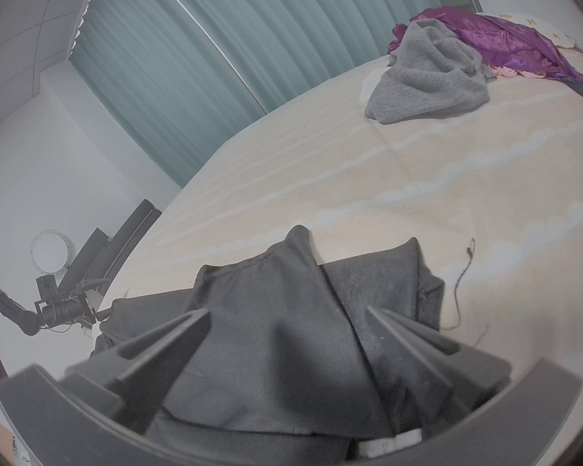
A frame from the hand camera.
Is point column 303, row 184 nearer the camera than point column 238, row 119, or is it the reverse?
point column 303, row 184
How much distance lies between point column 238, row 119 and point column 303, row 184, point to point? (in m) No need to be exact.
1.63 m
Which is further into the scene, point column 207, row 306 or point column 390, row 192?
point column 207, row 306
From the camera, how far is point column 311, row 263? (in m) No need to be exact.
0.13 m
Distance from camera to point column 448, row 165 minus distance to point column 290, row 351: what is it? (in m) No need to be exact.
0.02 m
